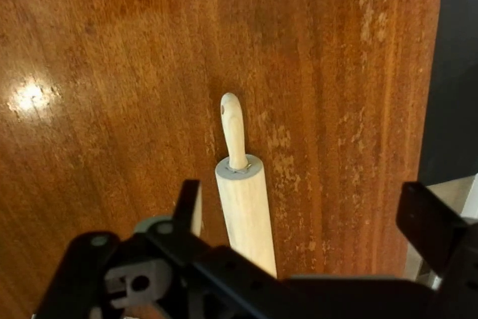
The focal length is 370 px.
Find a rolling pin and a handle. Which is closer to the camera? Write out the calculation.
Rolling pin: pixel (240, 167), depth ~ 42.5 cm
Handle: pixel (231, 107), depth ~ 38.4 cm
Depths: 38.4 < 42.5
Closer: handle
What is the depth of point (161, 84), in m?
0.39
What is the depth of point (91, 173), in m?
0.41
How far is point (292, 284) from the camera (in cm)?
9.6
